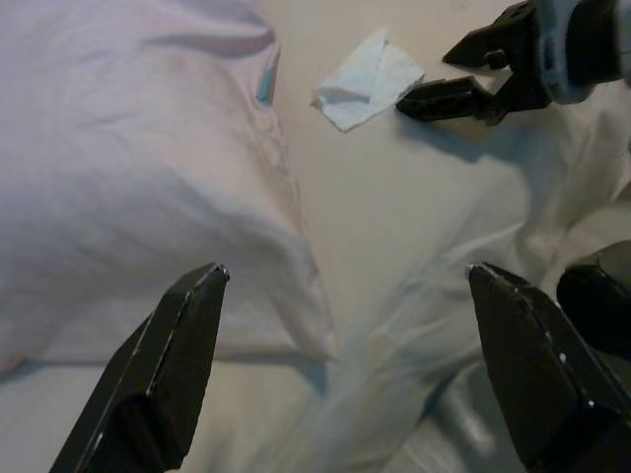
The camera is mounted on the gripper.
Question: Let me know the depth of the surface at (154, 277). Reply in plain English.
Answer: 210 millimetres from the camera.

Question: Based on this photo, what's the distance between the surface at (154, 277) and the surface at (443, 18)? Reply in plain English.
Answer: About 365 millimetres apart.

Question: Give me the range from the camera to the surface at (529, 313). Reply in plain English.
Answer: The depth is 82 millimetres.

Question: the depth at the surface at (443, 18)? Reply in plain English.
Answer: The depth is 396 millimetres.

